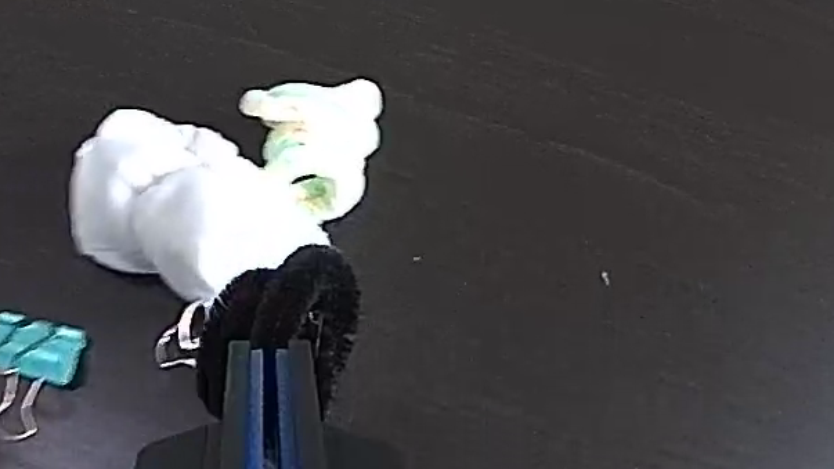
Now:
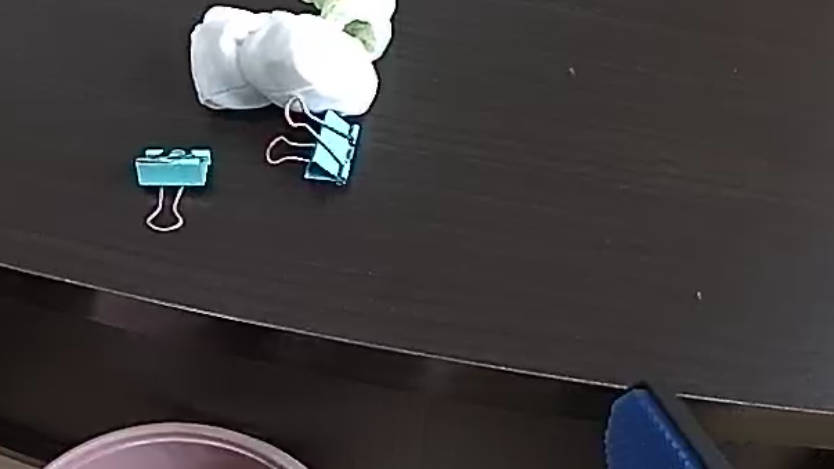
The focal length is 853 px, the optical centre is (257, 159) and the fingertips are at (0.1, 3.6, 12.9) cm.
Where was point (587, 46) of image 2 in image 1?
[634, 235]
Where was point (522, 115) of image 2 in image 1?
[524, 343]
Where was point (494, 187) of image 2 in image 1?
[463, 458]
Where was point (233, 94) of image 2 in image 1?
[121, 258]
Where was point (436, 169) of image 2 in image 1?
[387, 421]
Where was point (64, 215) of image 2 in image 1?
out of view
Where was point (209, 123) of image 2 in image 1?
[92, 279]
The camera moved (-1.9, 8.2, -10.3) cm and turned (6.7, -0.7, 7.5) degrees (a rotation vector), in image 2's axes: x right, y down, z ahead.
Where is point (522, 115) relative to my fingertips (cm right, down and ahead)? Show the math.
Same point in image 1: (524, 343)
Lens distortion: small
Corrected for the turn = (524, 343) rotated by (-6.7, 0.7, -7.5) degrees = (573, 412)
Shift in y = 412 - 115 = 297 px
Pixels from centre = 412 - 159 = 253 px
Depth = (focal length * move down - pixels from centre * move ahead) / shift = (853 * 8.2 - 253 * (-10.3)) / 297 = (6994.6 - (-2605.9)) / 297 = 9600.5 / 297 = 32.3 cm
Right of the camera ~ 10.4 cm
Down from the camera ~ -1.7 cm
From the fingertips = (right, down, depth) - fingertips = (10.4, -1.7, 32.3) - (0.1, 3.6, 12.9) = (10.3, -5.3, 19.4) cm
Between the fingers? no
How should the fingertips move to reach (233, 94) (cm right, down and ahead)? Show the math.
Same point in image 1: (121, 258)
Lens distortion: small
Corrected for the turn = (121, 258) rotated by (-6.7, 0.7, -7.5) degrees = (150, 377)
Shift in y = 377 - 94 = 283 px
Pixels from centre = 377 - 159 = 218 px
Depth = (focal length * move down - pixels from centre * move ahead) / shift = (853 * 8.2 - 218 * (-10.3)) / 283 = (6994.6 - (-2245.4)) / 283 = 9240 / 283 = 32.7 cm
Right of the camera = (x - centre x) * depth / focal length = (233 - 257) * 32.7 / 853 = -0.9 cm
Down from the camera = (y - centre y) * depth / focal length = (94 - 159) * 32.7 / 853 = -2.5 cm
From the fingertips = (right, down, depth) - fingertips = (-0.9, -2.5, 32.7) - (0.1, 3.6, 12.9) = (-1.0, -6.1, 19.8) cm
Between the fingers? no
